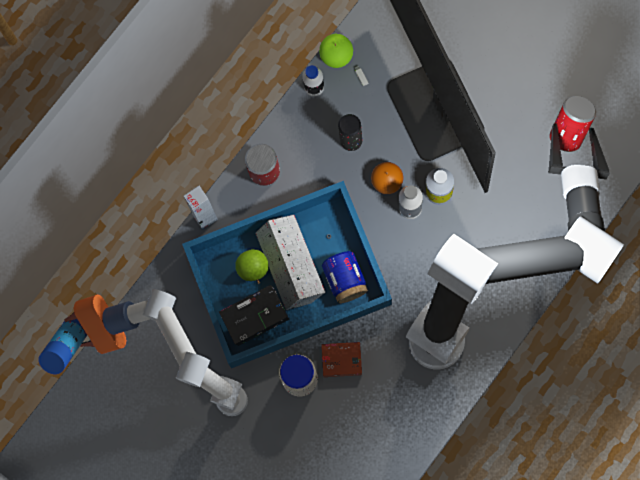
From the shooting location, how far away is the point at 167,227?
4609 millimetres

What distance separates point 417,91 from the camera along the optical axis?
13.149ft

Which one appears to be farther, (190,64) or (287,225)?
(190,64)

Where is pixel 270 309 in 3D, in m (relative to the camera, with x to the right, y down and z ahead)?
(-0.111, 0.156, 3.789)

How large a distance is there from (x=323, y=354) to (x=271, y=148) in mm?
489

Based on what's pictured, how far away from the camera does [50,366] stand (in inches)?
141.99

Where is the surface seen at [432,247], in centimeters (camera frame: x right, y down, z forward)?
(26.2, 1.7, 393.2)

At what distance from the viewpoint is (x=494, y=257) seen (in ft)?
11.055

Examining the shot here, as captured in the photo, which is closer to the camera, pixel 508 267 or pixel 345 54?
pixel 508 267

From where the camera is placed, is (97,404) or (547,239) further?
(97,404)

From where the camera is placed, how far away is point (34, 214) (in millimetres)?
4157

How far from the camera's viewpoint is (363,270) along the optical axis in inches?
154.49

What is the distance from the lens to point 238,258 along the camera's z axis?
12.705ft

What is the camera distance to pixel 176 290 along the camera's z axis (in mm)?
3938

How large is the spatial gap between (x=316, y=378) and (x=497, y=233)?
0.546 metres

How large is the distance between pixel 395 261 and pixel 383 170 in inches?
8.43

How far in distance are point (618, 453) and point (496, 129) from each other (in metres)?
0.994
